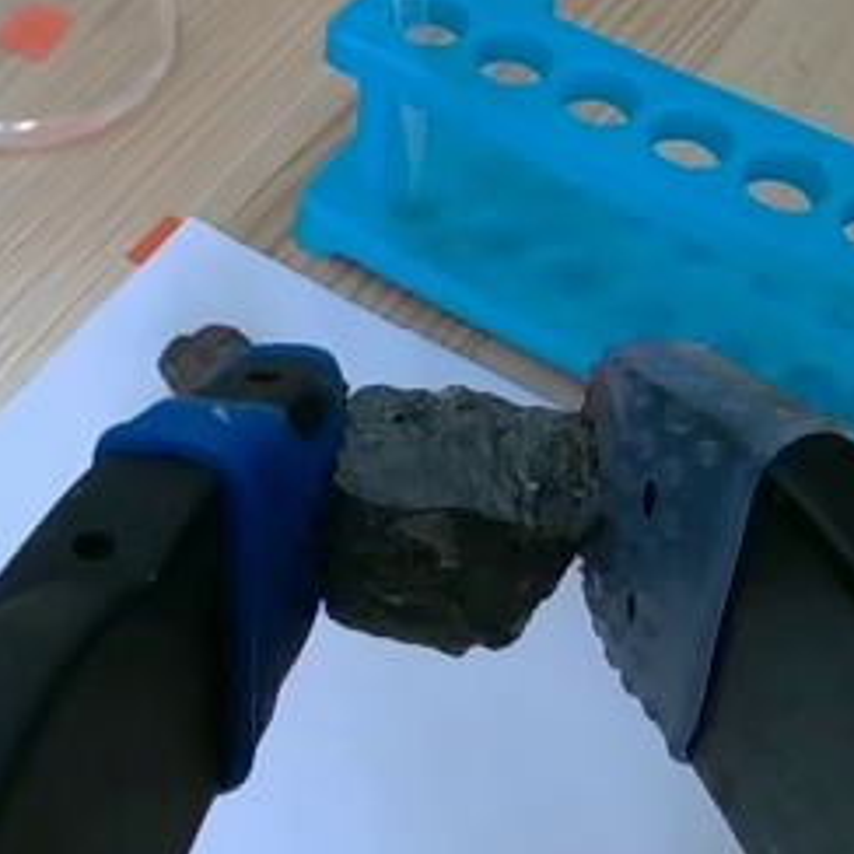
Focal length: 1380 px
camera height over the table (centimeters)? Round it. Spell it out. Twenty-eight centimetres
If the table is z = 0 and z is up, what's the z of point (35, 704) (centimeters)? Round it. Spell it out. Twenty centimetres
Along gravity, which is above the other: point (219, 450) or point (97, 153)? Point (219, 450)
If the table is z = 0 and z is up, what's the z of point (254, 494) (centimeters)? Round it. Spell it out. Eighteen centimetres
